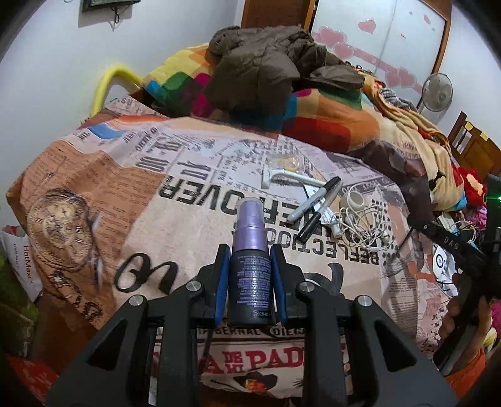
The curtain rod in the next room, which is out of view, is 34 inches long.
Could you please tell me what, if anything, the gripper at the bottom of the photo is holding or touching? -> The gripper has a small dark bottle with a purple cap between its jaws.
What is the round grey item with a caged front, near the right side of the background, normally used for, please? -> It looks like a fan, which is normally used to blow air and keep people cool.
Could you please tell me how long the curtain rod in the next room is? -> The curtain rod in the next room is 34 inches long.
Estimate depth: the printed bedspread at column 156, row 193. No need to be exact. Tell me briefly. -> 245 mm.
Grasp planning: width of the purple spray bottle at column 250, row 251? No need to be exact. Answer in a sentence. -> I'd estimate 23 mm.
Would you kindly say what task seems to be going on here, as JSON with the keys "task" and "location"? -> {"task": "grasping a small bottle with a gripper", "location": "over a bed with a newspaper-style print cover"}
